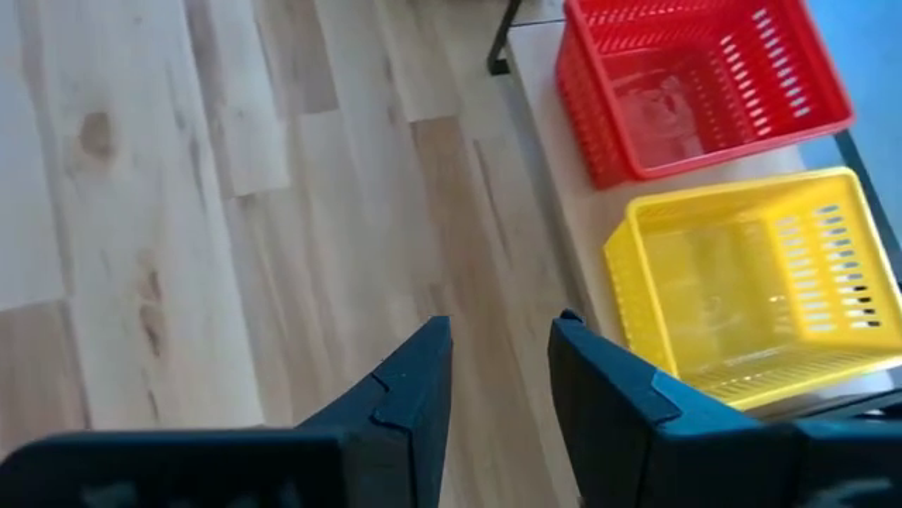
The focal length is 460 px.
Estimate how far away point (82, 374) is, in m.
0.264
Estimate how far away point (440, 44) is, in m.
0.353
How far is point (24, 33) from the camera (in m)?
0.294
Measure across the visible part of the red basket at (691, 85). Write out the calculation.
Physical size ~ 15.6 cm
Edges: (562, 99), (823, 47)
Size in pixels = sqrt((823 - 562)**2 + (99 - 47)**2) = 266 px
